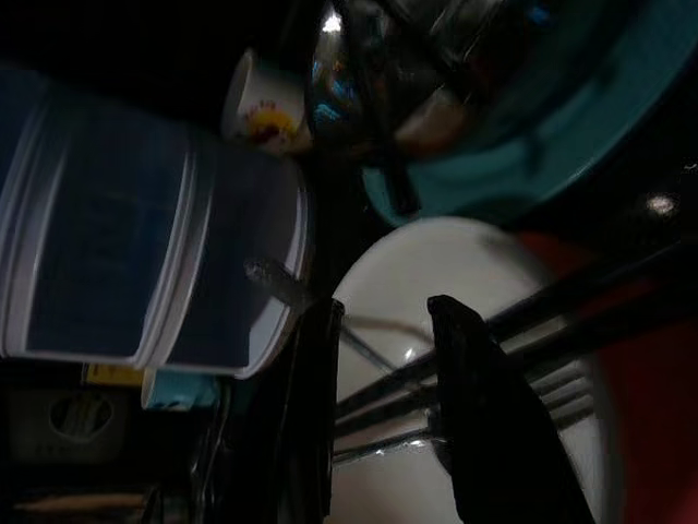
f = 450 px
How far is the spot at pixel (358, 310) from where the picture was taken?
Roughly 8.0 inches from the viewpoint.

From the camera's point of view, is the spot at pixel (205, 250) more than 19 inches away? Answer yes or no.
No.

Give the depth of the spot at pixel (171, 157) relative to the camera.
It's roughly 13.1 inches from the lens.

how far is the spot at pixel (649, 90) from the spot at pixel (209, 216) in real life
Best guess: 10.9 inches.

